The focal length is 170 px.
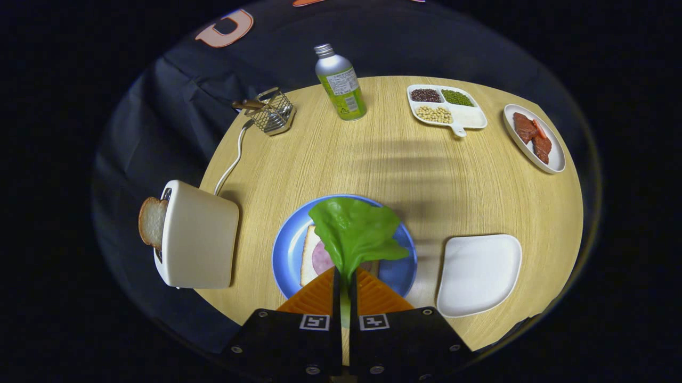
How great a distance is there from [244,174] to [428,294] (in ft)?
1.520

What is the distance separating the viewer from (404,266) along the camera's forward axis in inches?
7.70

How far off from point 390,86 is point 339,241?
1.450ft

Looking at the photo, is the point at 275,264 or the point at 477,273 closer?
the point at 477,273

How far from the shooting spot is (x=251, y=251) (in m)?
0.292

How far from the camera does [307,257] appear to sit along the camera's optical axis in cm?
22.6

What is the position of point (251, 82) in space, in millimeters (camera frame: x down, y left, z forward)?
(-662, 466, 578)

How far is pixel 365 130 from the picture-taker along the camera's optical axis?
314 millimetres

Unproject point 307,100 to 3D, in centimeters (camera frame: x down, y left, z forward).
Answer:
(-32.1, 11.0, 41.9)

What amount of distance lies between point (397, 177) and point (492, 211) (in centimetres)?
16.8

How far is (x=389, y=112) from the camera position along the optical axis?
0.316 meters

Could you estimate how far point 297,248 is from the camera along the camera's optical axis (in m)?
0.255

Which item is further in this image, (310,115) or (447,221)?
(310,115)

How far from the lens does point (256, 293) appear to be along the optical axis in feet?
0.844

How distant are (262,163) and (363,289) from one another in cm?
37.2

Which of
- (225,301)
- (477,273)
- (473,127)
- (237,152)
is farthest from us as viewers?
(237,152)

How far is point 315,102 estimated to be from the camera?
1.316 feet

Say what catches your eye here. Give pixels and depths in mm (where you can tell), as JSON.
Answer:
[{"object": "green leaf", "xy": [356, 231]}, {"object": "blue plate", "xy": [285, 250], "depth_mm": 254}, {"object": "white tray", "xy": [478, 272], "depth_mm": 170}, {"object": "round wooden table", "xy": [383, 159], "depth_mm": 279}, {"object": "white toaster", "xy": [200, 236], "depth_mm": 217}, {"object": "wire basket", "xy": [272, 111]}]
